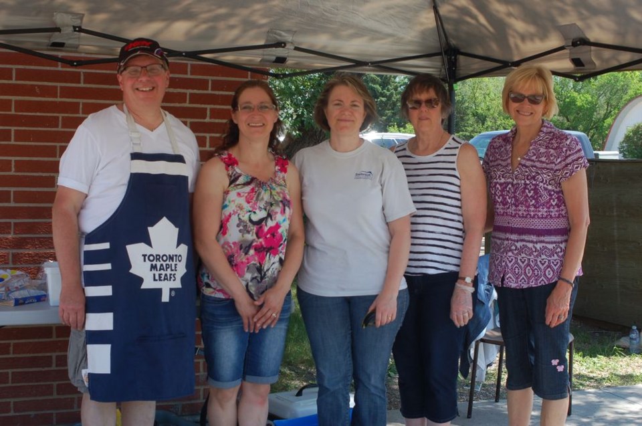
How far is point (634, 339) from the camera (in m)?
6.559
